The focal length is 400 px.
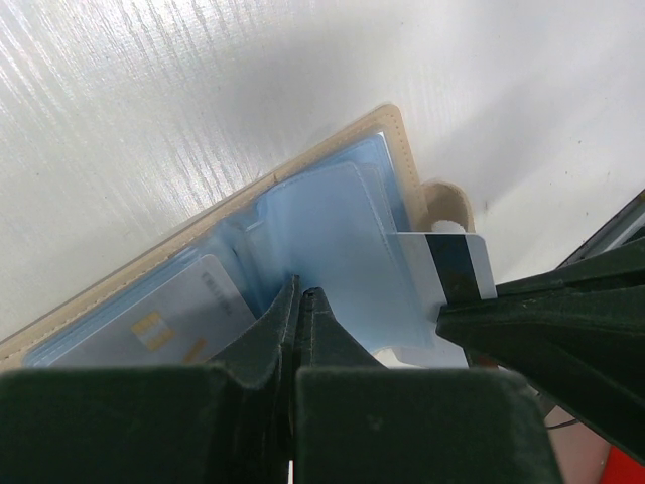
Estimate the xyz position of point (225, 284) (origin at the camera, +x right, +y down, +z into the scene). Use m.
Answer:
(-0.033, 0.012, 0.130)

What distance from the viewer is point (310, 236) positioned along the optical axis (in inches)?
5.64

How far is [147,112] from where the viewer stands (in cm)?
10.8

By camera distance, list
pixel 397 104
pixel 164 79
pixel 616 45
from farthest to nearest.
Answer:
1. pixel 616 45
2. pixel 397 104
3. pixel 164 79

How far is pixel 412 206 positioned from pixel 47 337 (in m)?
0.140

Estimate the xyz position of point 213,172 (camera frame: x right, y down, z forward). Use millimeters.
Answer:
(-35, -23, 124)

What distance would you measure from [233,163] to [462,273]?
84mm

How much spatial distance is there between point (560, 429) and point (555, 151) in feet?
0.984

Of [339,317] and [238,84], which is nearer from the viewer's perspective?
[238,84]

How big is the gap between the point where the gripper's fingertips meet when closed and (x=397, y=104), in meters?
0.083

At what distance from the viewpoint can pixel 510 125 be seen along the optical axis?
20.0 centimetres

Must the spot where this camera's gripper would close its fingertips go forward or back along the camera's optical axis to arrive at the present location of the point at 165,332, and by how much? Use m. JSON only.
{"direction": "back", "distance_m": 0.026}

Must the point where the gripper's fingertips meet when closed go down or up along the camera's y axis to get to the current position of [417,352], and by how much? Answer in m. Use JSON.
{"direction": "down", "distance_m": 0.029}

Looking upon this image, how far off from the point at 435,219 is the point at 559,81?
0.113m

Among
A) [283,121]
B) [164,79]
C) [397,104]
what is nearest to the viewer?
[164,79]

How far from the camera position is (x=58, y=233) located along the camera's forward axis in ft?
0.345

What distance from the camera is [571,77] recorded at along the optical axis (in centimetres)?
21.7

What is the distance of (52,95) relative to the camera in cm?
9.6

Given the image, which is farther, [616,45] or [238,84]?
[616,45]

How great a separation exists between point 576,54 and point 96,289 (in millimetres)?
257

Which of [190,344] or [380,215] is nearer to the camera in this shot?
[190,344]

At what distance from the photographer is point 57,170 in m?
0.101

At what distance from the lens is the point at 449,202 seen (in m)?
0.177

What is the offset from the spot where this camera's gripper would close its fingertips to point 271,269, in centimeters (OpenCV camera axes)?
(-1.3, -1.1, -0.9)

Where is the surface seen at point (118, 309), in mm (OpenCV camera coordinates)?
(-60, 18, 114)

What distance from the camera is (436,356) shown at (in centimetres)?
17.1

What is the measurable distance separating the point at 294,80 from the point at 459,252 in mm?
78
